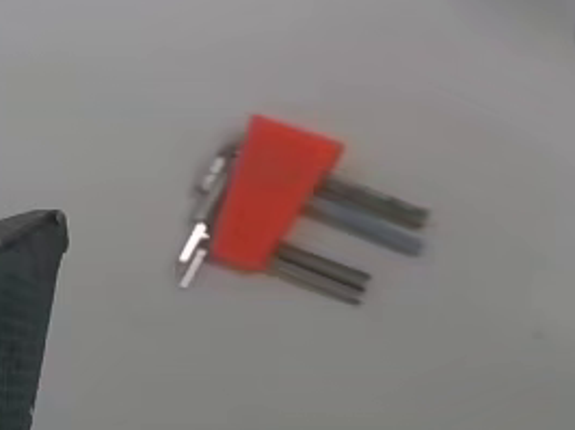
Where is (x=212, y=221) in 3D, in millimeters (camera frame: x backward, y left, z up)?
(-241, 21, -2)

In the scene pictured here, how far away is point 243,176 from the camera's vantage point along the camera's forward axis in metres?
0.246

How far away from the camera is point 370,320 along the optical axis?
225mm

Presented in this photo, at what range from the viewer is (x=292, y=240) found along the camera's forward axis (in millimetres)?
240

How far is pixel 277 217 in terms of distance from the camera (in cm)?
24.0

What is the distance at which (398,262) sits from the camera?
0.235 m

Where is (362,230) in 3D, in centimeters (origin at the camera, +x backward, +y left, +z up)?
(-24.1, -2.1, -0.4)

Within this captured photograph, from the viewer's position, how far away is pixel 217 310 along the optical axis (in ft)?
0.743

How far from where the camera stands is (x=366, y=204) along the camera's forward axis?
24.6 cm

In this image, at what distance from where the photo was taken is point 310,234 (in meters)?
0.241

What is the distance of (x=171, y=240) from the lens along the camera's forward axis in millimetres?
238
